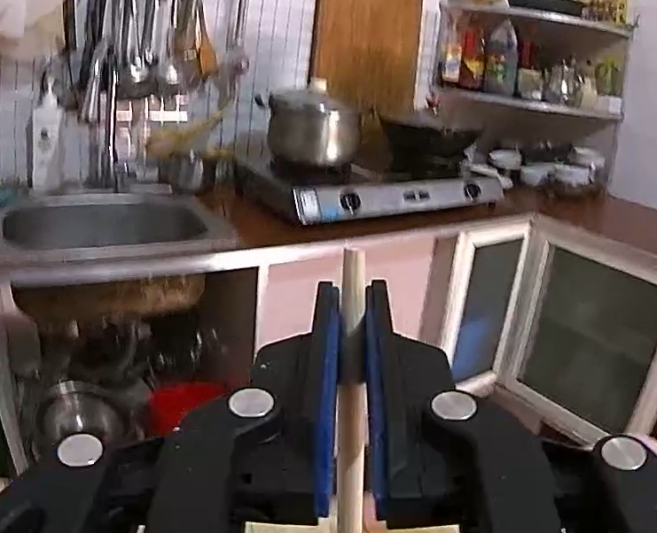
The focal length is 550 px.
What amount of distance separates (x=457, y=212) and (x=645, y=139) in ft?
2.99

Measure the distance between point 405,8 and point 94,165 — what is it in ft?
3.81

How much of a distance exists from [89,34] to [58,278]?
0.70 m

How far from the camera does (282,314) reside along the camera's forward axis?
1228mm

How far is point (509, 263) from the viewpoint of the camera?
1.61 metres

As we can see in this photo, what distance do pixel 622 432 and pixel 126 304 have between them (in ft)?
4.57

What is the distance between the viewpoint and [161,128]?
56.14 inches

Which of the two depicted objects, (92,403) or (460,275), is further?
(460,275)

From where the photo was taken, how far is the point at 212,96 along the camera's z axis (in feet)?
4.87

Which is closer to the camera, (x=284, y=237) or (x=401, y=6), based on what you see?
(x=284, y=237)

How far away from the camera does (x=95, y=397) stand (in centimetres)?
121.6

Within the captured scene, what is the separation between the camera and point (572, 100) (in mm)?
1760

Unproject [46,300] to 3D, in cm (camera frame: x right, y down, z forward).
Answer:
(-56.3, 8.9, 100.0)

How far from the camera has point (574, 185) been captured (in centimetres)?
178.0

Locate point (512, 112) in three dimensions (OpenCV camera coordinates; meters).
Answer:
(0.764, -0.622, 2.107)

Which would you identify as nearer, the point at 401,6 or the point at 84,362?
the point at 84,362

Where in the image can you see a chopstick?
[348,531]

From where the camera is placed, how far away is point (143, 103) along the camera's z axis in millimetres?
1369
